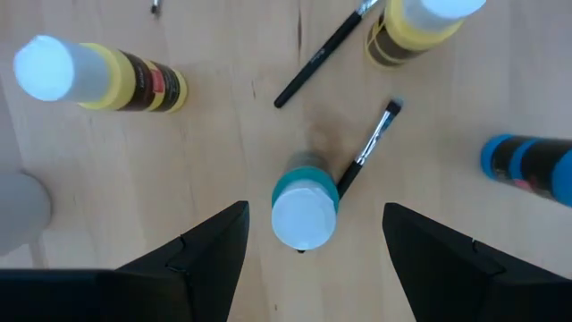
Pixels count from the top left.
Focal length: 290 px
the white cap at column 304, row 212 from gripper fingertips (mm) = 11
